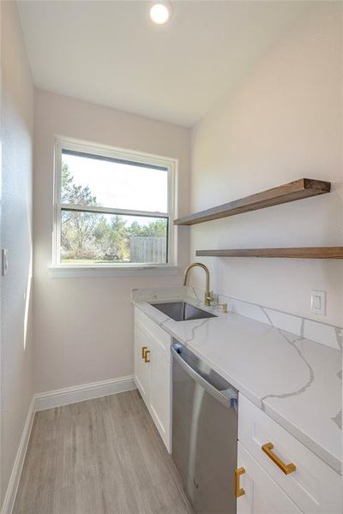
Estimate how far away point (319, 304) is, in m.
1.166
